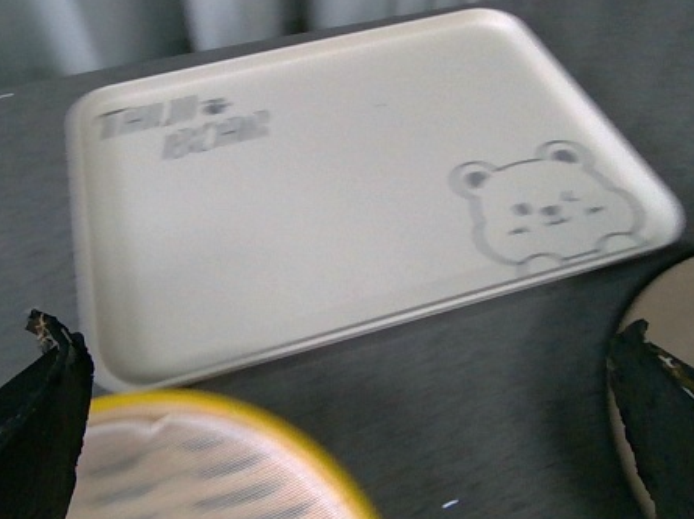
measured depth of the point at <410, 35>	57.7cm.
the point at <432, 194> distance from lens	45.7cm.
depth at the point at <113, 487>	29.2cm.
